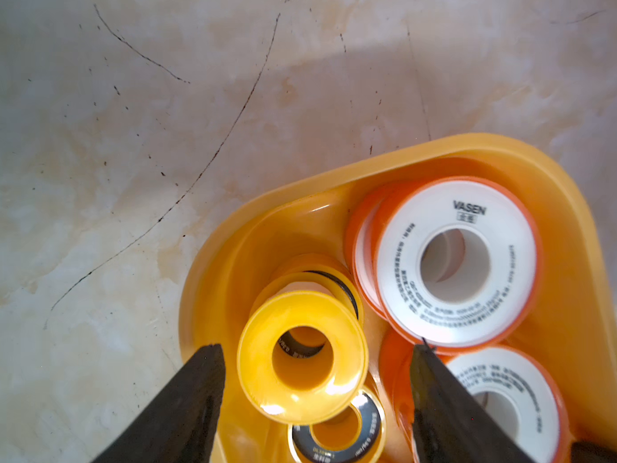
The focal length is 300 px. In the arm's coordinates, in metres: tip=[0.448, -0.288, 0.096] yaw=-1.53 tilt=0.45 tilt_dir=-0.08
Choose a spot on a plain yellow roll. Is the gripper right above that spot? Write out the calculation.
Plain yellow roll: at (256, 357)
Where the gripper would land: (304, 320)
Gap right in the image ≈ -0.021 m
Gap up in the image ≈ -0.014 m
Image right, in the arm's axes = (cos(yaw), sin(yaw)) = (cos(-1.53), sin(-1.53)) = (0.041, -0.999)
Image up, in the arm's axes = (-sin(yaw), cos(yaw)) = (0.999, 0.041)
Move = gap right × image right + gap up × image up = -0.021 × (0.041, -0.999) + (-0.014) × (0.999, 0.041) = (-0.015, 0.020) m
New position = tip + move = (0.448, -0.288) + (-0.015, 0.020) = (0.433, -0.268) m
Distance to move = √((-0.015)² + 0.020²) = 0.025 m
Lined up (within 0.02 m)? 0.025 ≥ 0.02, so no
